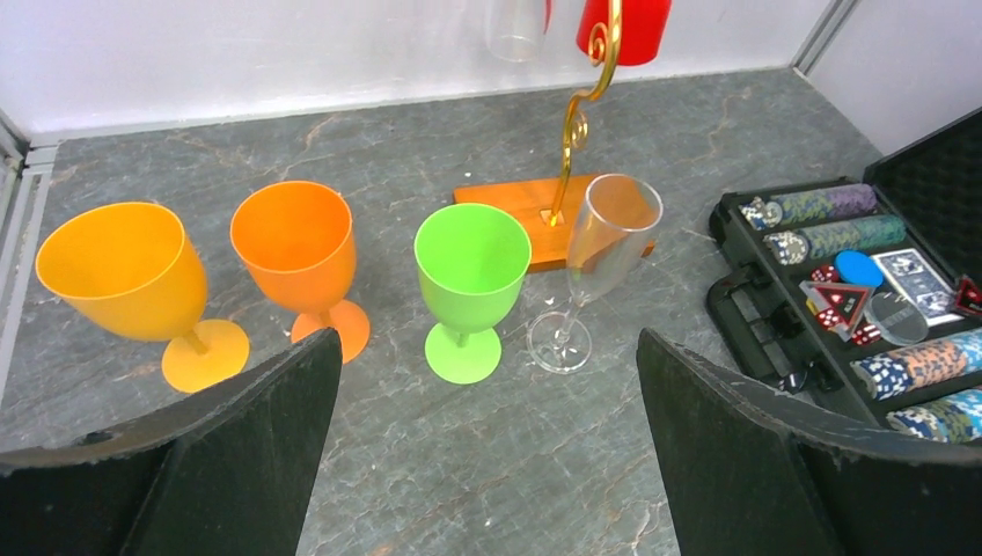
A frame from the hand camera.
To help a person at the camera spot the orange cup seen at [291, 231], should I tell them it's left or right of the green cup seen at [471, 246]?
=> Left.
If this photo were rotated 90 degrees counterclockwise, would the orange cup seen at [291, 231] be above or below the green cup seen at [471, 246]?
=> Below.
